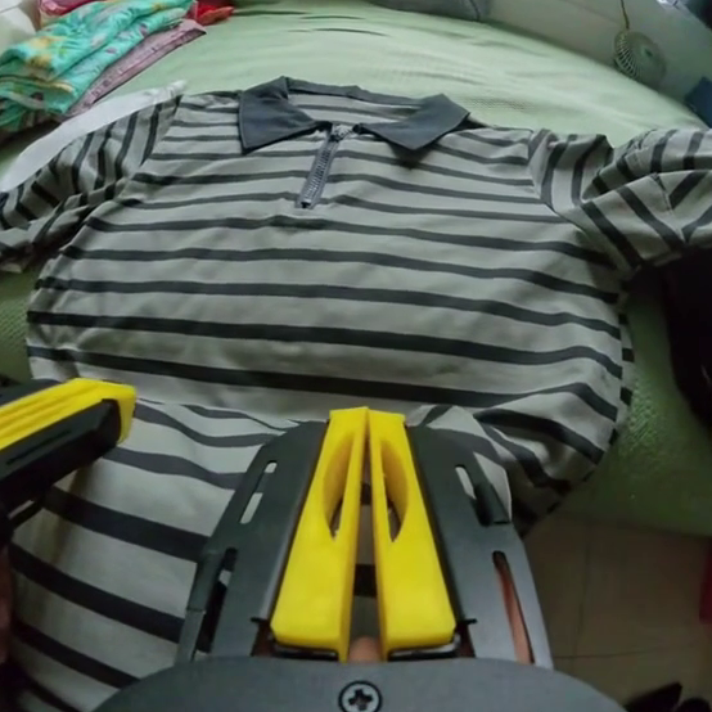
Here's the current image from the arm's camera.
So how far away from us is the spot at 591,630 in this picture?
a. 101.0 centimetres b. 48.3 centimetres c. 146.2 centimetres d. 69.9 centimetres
b

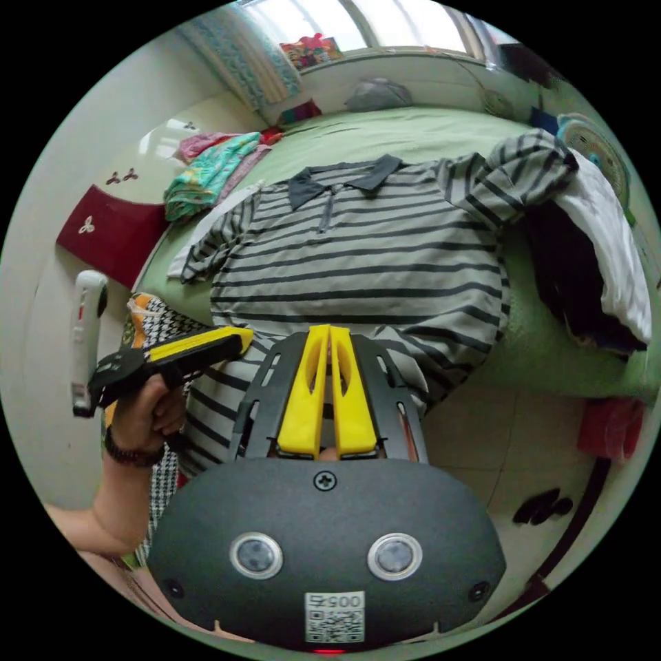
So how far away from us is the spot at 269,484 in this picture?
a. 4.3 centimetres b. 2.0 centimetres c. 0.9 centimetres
a

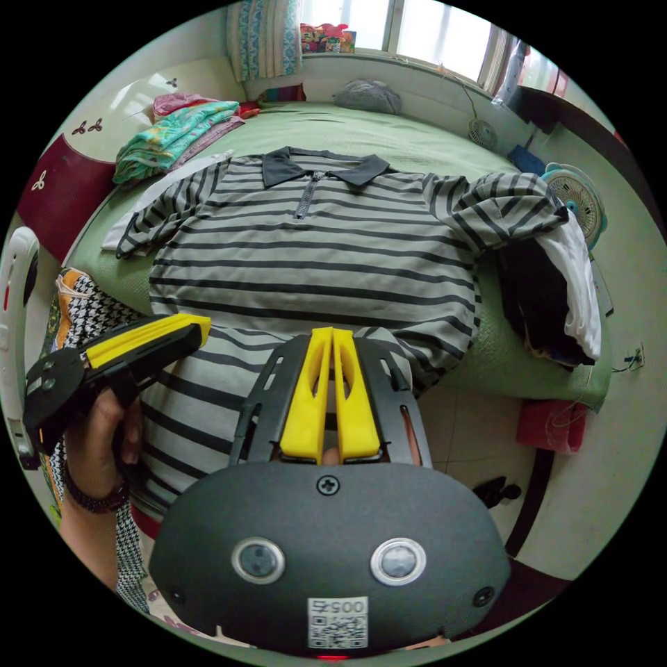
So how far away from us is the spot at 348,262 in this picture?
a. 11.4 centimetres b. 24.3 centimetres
b

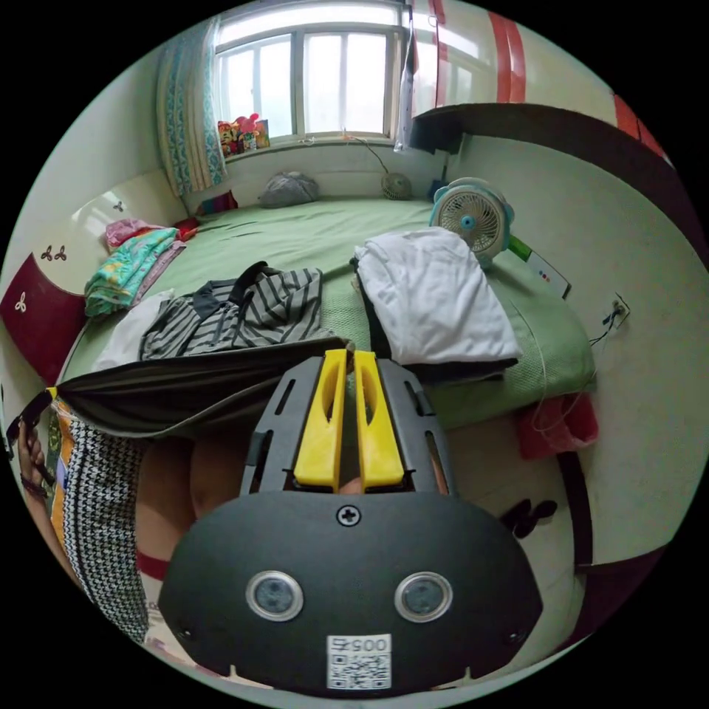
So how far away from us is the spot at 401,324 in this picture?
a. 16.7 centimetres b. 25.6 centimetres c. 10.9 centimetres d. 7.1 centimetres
b

